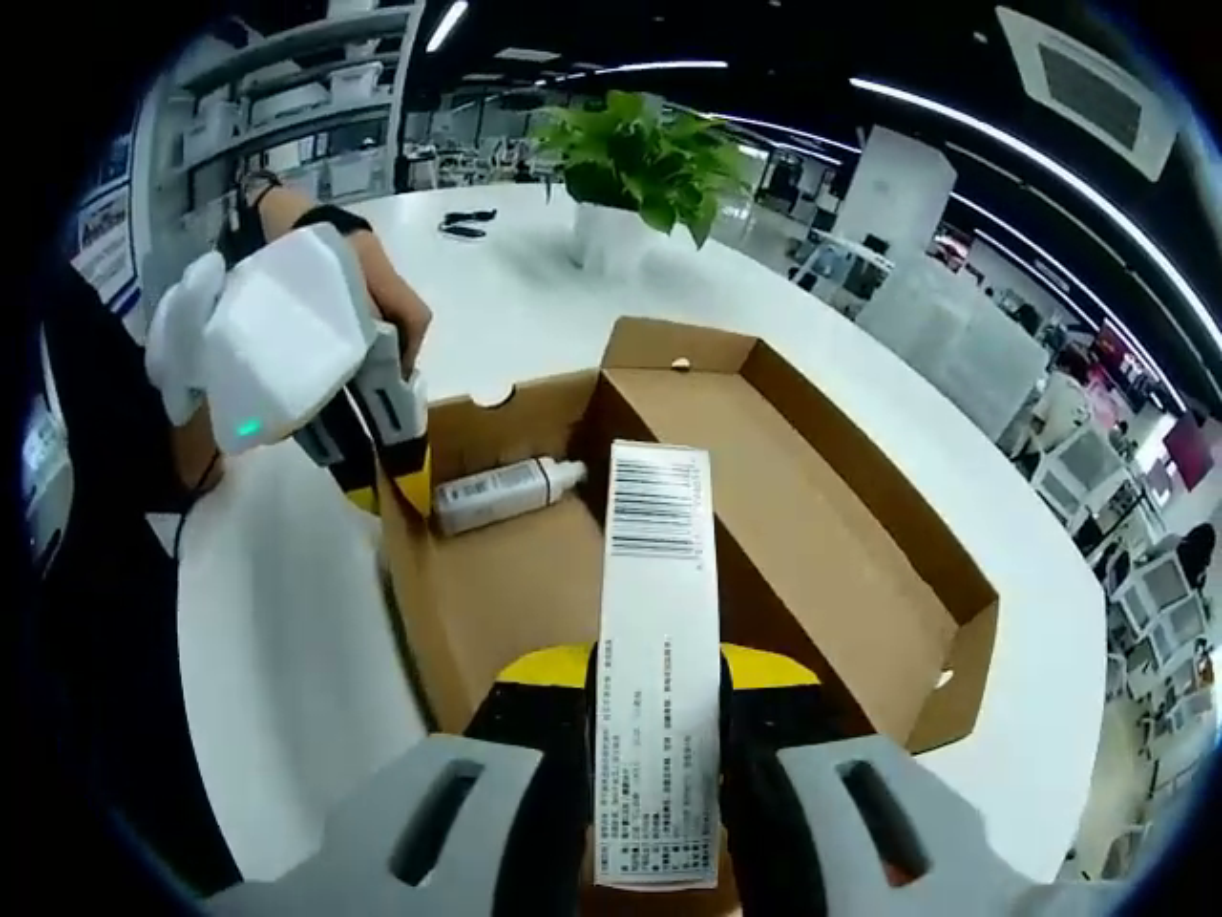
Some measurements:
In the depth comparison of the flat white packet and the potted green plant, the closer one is the flat white packet.
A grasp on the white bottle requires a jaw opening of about 3 cm.
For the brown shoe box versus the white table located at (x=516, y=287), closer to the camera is the brown shoe box.
